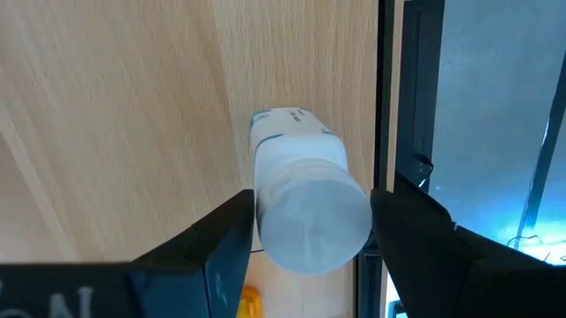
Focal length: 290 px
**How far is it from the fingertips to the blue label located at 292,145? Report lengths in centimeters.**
2.4

